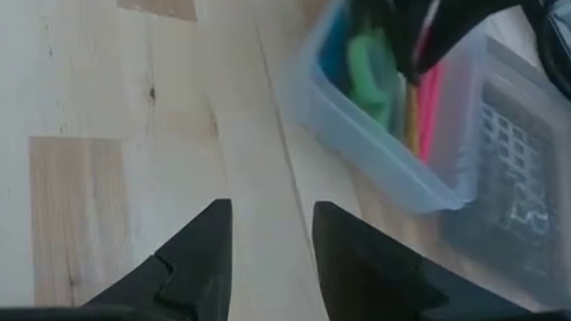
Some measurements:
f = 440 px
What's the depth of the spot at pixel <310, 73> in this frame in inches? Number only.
10.1

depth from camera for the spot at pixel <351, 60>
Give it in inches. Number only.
11.3

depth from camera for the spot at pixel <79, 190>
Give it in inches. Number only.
6.7

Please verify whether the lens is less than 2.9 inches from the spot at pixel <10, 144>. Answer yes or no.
No.

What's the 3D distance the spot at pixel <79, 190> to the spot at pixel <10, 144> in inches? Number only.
1.3

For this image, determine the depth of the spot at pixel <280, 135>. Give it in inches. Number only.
9.9

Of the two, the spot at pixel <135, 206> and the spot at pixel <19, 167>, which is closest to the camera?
spot at pixel <19, 167>

